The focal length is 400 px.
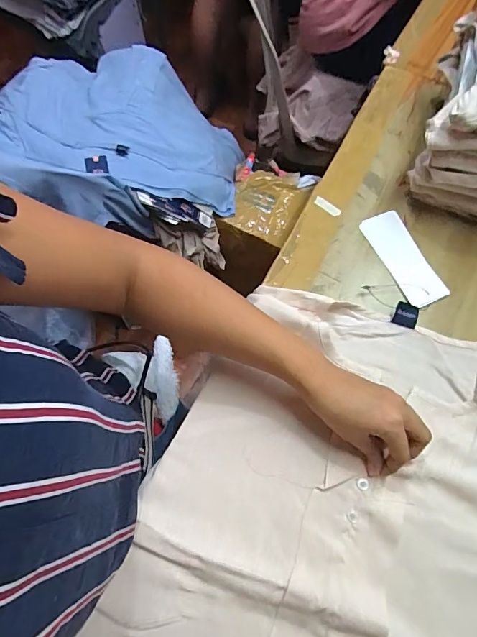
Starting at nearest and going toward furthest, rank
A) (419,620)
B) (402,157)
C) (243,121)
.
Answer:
(419,620) < (402,157) < (243,121)

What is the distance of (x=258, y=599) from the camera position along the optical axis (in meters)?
0.326

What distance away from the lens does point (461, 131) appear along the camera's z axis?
38.8cm

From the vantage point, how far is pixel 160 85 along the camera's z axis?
95.2 cm

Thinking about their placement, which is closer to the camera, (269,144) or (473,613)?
(473,613)

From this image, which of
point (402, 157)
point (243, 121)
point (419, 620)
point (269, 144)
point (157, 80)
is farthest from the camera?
point (243, 121)

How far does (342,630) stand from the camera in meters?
0.315

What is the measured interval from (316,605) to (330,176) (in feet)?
1.474

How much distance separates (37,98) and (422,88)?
824mm

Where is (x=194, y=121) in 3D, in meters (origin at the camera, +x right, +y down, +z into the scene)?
(-0.119, -0.533, 1.080)

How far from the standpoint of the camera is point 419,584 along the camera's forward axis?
33.2 cm

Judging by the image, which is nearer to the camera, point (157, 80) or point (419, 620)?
point (419, 620)

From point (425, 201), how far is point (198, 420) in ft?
1.191

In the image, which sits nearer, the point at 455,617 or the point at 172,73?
the point at 455,617

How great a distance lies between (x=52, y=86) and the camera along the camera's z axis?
3.031 ft

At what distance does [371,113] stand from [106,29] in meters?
1.391

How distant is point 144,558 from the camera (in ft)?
1.116

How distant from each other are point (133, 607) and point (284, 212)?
88.2 cm

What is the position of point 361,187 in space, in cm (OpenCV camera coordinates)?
(15.1, -16.1, 49.1)

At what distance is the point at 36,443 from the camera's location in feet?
0.629

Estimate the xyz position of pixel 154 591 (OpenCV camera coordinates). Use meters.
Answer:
(-0.070, 0.228, 0.334)

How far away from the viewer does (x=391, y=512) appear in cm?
35.4

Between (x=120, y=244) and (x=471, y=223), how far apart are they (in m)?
0.401
